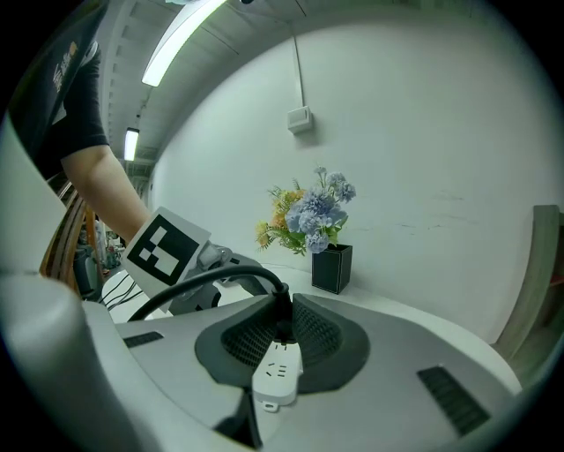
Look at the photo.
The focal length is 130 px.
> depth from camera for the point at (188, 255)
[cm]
I'd estimate 12.1 cm.
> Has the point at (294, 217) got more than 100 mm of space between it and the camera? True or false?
true
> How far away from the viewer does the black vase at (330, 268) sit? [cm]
The black vase at (330, 268) sits about 33.8 cm away.
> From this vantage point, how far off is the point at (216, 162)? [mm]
805 mm, roughly.
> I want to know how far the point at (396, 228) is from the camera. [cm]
34.5 cm from the camera.
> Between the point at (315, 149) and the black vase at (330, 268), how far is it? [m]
Approximately 0.425 m.
